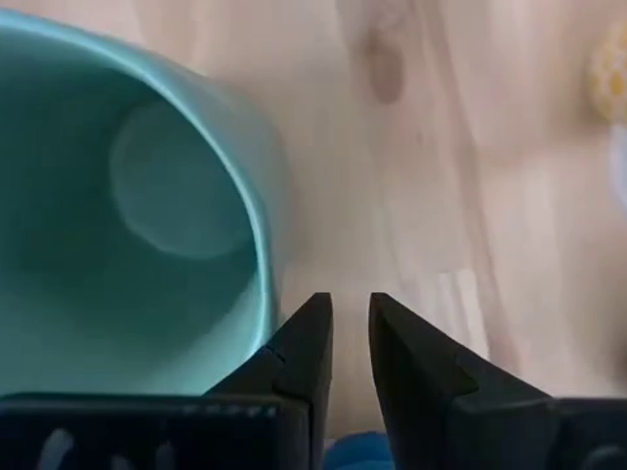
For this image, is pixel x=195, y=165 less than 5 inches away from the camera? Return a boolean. False
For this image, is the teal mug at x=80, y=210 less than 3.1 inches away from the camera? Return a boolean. False
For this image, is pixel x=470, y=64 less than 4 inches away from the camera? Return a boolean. False
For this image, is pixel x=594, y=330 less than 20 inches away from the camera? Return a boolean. True
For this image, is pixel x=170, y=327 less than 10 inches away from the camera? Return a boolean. True
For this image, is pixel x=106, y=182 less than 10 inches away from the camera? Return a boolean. True
